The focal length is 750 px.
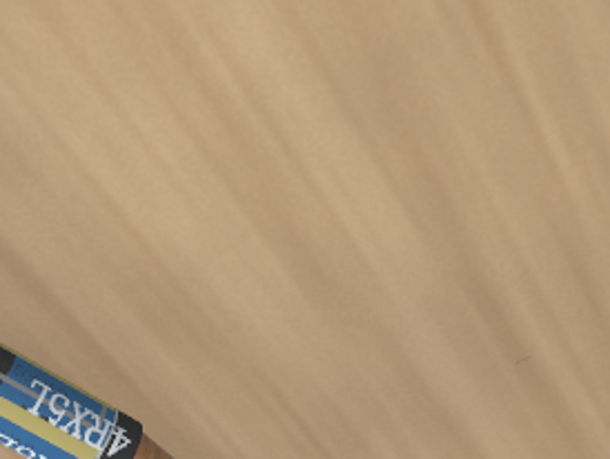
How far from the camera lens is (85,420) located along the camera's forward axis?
12.3cm

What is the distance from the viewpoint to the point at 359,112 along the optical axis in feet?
0.362

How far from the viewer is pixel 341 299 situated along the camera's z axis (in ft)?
0.412

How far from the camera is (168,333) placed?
127 millimetres

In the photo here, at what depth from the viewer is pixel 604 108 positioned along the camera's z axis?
112 mm

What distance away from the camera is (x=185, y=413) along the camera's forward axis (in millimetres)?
136

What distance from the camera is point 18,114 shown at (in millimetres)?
108
